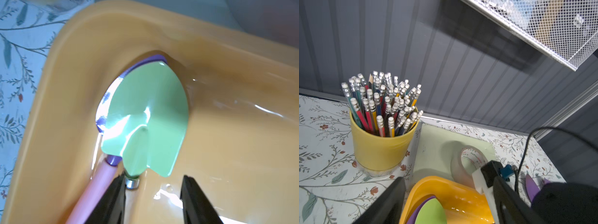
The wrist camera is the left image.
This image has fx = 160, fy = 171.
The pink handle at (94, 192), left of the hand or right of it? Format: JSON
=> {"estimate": "left"}
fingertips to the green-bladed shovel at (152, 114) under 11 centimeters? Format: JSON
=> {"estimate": true}
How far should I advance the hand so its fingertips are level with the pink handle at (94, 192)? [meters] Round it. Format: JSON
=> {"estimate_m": 0.04}
